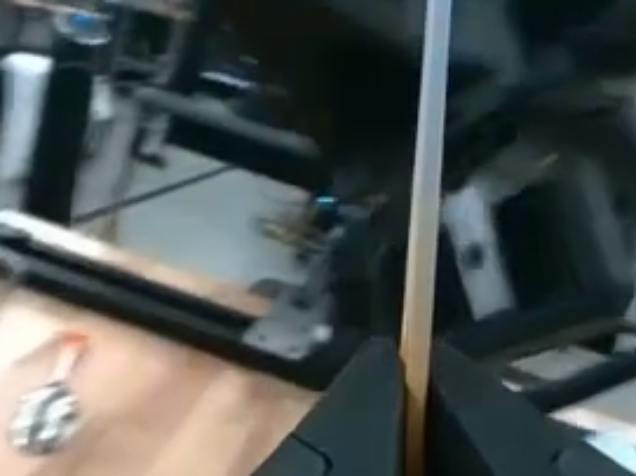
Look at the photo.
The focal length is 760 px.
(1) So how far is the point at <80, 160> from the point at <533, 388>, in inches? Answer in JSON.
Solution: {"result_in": 61.0}
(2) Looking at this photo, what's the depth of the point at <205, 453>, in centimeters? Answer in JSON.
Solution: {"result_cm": 51.3}
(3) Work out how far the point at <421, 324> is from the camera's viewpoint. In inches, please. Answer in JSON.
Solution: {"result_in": 4.1}
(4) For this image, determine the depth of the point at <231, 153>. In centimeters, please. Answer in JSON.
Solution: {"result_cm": 103.4}
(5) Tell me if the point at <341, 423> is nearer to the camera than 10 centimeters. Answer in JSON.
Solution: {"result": true}
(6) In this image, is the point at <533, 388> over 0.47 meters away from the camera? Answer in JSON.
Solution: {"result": true}
